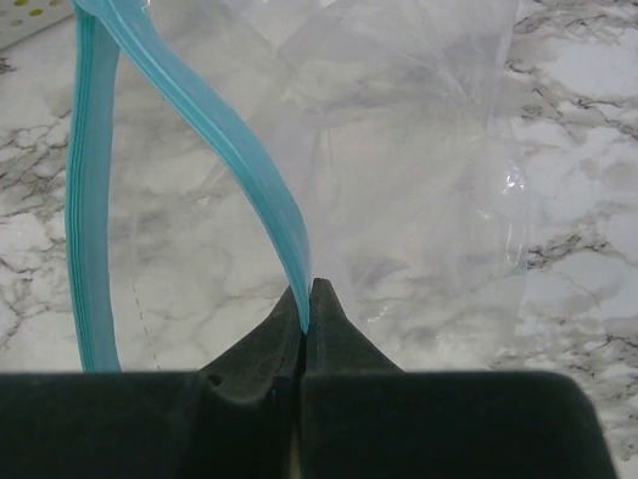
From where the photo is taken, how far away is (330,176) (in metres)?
0.334

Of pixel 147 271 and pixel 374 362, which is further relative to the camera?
pixel 147 271

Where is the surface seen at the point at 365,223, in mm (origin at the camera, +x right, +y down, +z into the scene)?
(33, -11, 335)

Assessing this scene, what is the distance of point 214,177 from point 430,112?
15.8 cm

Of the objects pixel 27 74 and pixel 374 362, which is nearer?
pixel 374 362

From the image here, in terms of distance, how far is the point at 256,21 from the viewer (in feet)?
1.083

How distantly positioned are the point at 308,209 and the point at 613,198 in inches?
8.52

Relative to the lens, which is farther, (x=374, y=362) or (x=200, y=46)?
(x=200, y=46)

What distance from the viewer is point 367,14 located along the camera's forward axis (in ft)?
1.079

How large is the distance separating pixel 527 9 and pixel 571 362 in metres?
0.253

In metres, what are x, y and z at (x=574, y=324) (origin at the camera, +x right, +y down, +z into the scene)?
(0.182, 0.061, 0.335)

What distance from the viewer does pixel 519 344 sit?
336mm

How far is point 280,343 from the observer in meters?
0.095

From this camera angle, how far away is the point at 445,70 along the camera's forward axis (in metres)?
0.329

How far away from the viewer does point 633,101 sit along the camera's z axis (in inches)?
12.91

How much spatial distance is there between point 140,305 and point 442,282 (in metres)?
0.213

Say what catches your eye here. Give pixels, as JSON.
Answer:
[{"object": "clear zip-top bag", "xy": [413, 139]}]

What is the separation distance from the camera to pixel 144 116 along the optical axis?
33.4 cm
